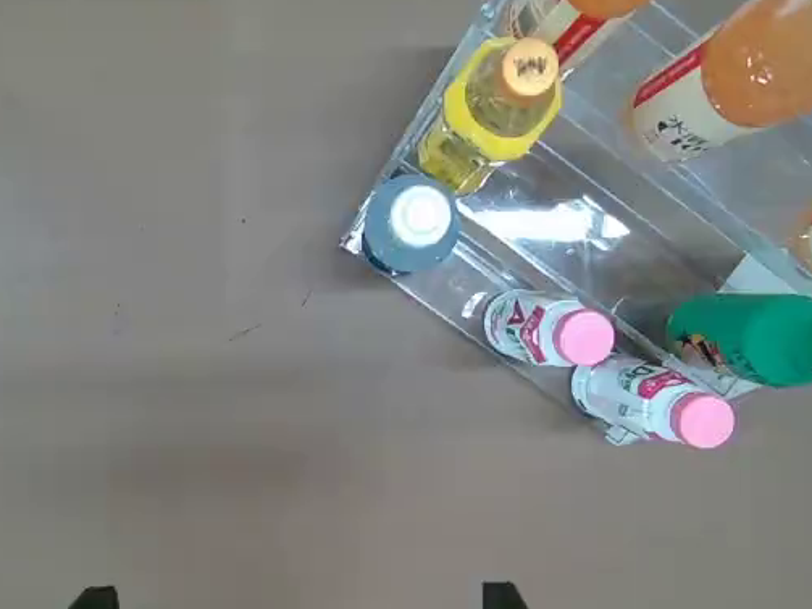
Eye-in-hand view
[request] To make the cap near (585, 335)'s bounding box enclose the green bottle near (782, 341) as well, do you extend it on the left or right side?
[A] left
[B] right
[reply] [B]
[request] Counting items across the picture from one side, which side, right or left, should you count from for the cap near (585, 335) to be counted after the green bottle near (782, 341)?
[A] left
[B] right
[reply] [B]
